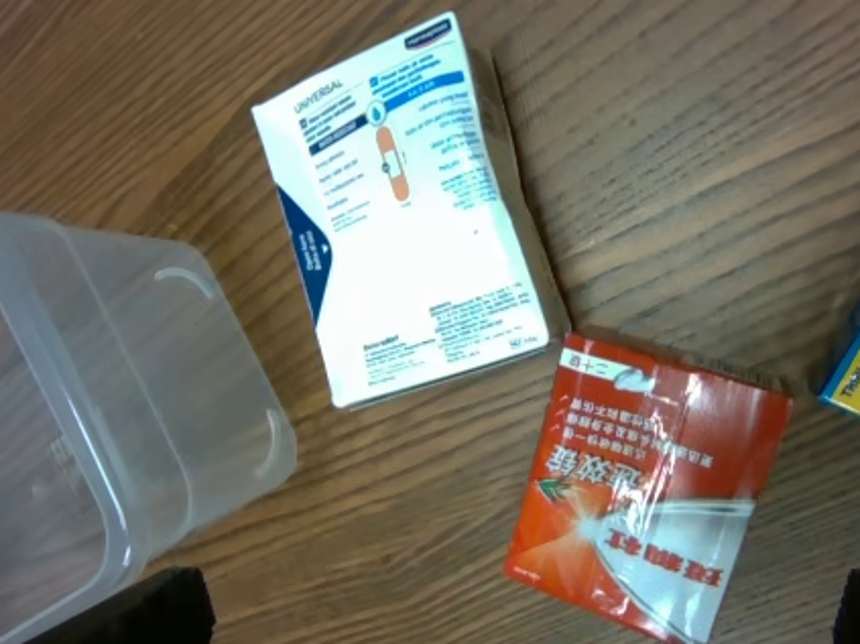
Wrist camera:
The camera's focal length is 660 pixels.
Keeping the white box seen at (436, 305) where it is, which way must the red packet be moved to reach it, right or left? left
With respect to the picture, does the white box seen at (436, 305) head down or up to reach the red packet? down
Moving forward 60 mm, would the gripper's fingertips go farther than the red packet? Write 1 for yes and 0 for no. 0
